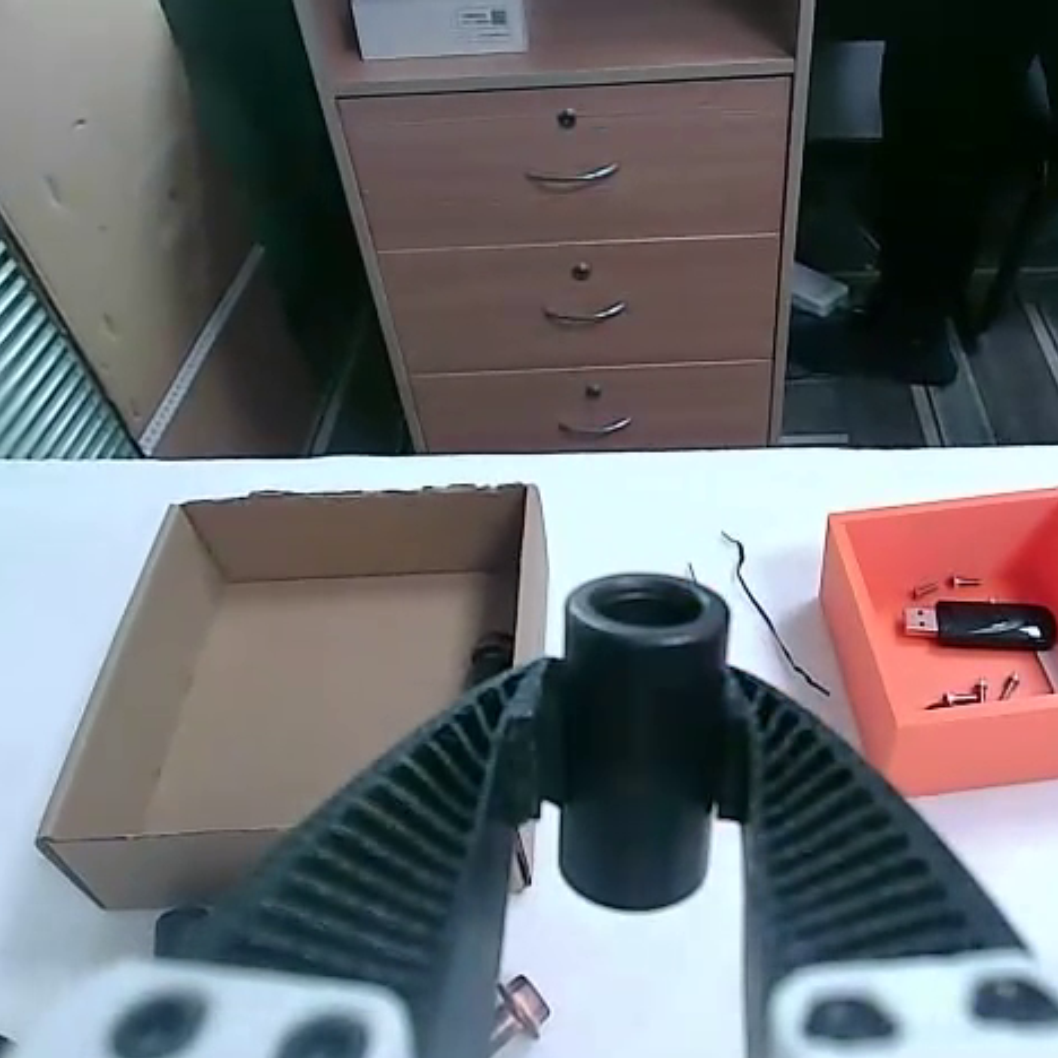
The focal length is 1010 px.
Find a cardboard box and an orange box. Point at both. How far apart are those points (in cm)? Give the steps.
Cardboard box: pixel (299, 627), depth ≈ 43.1 cm
Orange box: pixel (1034, 548), depth ≈ 41.7 cm
Difference in the image plane ≈ 30.8 cm
Depth difference = 43.1 − 41.7 = 1.4 cm
Distance = √(difference in the image plane² + depth difference²) = √(30.8² + 1.4²) = 30.8 cm
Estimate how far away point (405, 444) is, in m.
1.512
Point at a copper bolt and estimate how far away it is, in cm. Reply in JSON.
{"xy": [521, 1016], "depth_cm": 30.8}
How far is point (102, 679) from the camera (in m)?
0.358
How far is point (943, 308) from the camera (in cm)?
151.6
